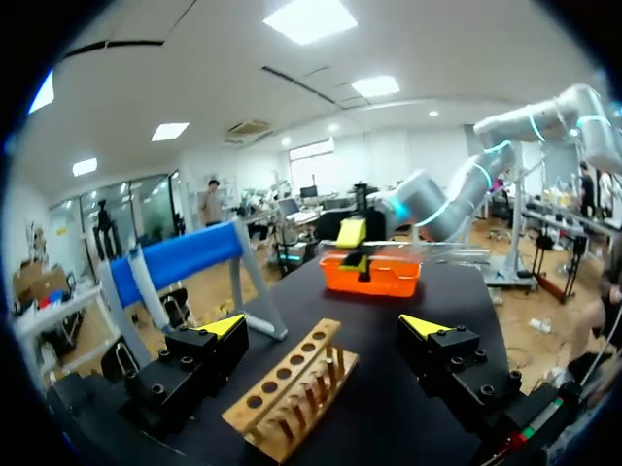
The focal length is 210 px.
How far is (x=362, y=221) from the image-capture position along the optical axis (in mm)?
230

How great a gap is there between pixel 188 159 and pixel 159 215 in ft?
6.076

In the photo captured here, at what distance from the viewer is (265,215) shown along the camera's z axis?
3.275m

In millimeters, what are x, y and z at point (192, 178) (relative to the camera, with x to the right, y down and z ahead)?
(-2949, -1500, 3905)

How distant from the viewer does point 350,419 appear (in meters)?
0.217

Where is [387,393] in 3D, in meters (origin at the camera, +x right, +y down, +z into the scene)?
(0.105, 0.240, 0.253)

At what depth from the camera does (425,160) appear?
4293 mm

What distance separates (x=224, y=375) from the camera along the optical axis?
72 millimetres

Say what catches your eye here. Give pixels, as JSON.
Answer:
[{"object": "rack", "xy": [293, 389]}]

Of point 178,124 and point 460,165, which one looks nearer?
point 178,124

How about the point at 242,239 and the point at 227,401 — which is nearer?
the point at 227,401

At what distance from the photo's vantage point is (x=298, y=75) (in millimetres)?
2012

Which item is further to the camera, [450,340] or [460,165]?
[460,165]

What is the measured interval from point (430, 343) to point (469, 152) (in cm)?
556.0

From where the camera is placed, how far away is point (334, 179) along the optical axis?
5.608 meters

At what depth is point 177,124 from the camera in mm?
2368

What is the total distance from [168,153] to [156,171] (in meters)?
0.910

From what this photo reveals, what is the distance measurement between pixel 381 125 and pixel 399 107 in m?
1.256
